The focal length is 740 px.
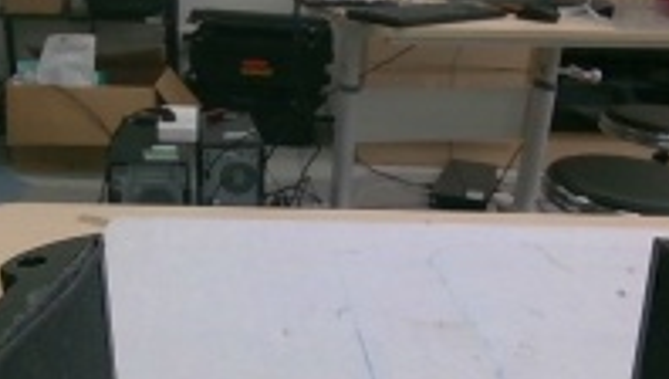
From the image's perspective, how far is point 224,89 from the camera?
282.5 centimetres

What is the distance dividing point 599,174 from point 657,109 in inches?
25.32

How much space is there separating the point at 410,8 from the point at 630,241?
3.941ft

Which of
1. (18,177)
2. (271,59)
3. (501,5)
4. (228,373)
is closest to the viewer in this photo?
(228,373)

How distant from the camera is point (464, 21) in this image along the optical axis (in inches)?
62.77

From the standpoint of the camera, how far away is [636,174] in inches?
54.60

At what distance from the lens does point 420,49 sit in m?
2.537

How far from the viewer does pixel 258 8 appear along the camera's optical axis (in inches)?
121.45

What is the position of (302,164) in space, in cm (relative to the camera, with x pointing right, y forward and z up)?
(-12.2, 273.2, 9.0)

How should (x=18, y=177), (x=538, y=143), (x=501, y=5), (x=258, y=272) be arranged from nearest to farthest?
(x=258, y=272) → (x=501, y=5) → (x=538, y=143) → (x=18, y=177)

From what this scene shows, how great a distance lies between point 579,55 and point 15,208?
2.660 m

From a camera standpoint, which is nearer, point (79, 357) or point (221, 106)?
point (79, 357)

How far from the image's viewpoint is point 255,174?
173.9cm

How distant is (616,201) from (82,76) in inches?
72.91

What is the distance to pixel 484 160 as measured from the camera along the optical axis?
2.798 metres

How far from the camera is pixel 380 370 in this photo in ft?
0.970

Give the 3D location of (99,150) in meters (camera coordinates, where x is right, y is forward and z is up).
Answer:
(-0.793, 2.456, 0.129)

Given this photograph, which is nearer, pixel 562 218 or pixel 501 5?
pixel 562 218

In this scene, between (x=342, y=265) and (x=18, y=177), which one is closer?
(x=342, y=265)

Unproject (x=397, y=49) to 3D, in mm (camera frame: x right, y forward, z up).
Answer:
(208, 2535, 469)

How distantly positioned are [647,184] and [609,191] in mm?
102

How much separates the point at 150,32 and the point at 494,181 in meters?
1.465

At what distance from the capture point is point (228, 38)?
108.64 inches
